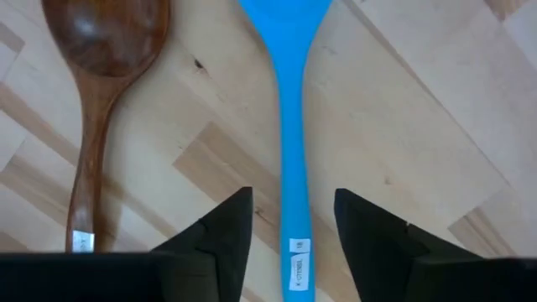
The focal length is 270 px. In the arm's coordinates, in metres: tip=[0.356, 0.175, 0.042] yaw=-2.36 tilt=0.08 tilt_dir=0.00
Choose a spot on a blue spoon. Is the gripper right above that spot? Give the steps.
Blue spoon: pixel (289, 126)
Going straight down, the gripper lands at: (293, 163)
Error right in the image ≈ -0.002 m
Error up in the image ≈ 0.020 m
Image right, in the arm's axes = (cos(yaw), sin(yaw)) = (cos(-2.36), sin(-2.36)) = (-0.710, -0.704)
Image up, in the arm's axes = (-sin(yaw), cos(yaw)) = (0.704, -0.710)
Move = error right × image right + error up × image up = -0.002 × (-0.710, -0.704) + 0.020 × (0.704, -0.710) = (0.015, -0.013) m
Goal = tip + move = (0.356, 0.175) + (0.015, -0.013) = (0.371, 0.162) m
Distance to move = √(0.015² + (-0.013)²) = 0.01985 m
Lined up (within 0.02 m)? 0.01985 < 0.02, so yes
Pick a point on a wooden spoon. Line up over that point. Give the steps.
Wooden spoon: pixel (88, 101)
Going straight down, the gripper lands at: (293, 163)
Error right in the image ≈ -0.109 m
Error up in the image ≈ 0.032 m
Image right, in the arm's axes = (cos(yaw), sin(yaw)) = (cos(-2.36), sin(-2.36)) = (-0.710, -0.704)
Image up, in the arm's axes = (-sin(yaw), cos(yaw)) = (0.704, -0.710)
Move = error right × image right + error up × image up = -0.109 × (-0.710, -0.704) + 0.032 × (0.704, -0.710) = (0.100, 0.054) m
Goal = tip + move = (0.356, 0.175) + (0.100, 0.054) = (0.456, 0.229) m
Distance to move = √(0.100² + 0.054²) = 0.114 m
Lined up before moving (within 0.02 m)? 0.114 ≥ 0.02, so no
